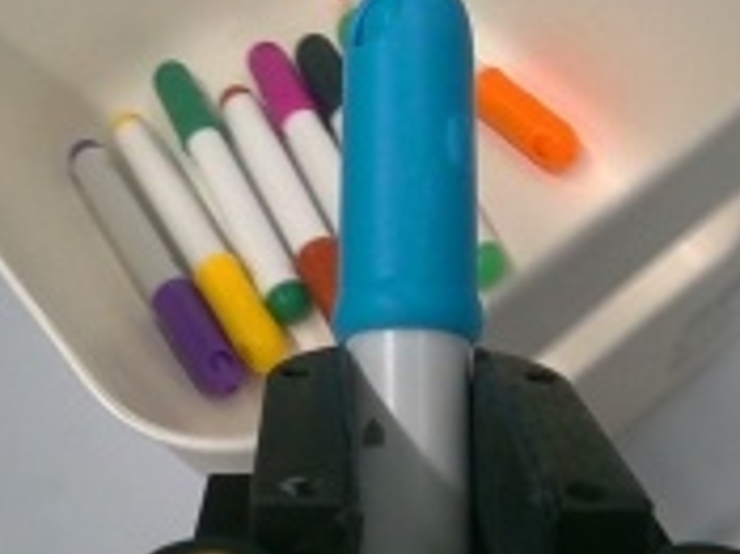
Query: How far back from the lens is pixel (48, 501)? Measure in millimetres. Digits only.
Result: 300
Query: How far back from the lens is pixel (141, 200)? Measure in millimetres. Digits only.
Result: 348
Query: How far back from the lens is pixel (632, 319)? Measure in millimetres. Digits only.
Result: 201
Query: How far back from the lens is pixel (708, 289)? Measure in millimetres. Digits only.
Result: 217
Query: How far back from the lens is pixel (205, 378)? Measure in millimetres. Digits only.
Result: 293
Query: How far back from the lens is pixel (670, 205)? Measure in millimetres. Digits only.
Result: 162
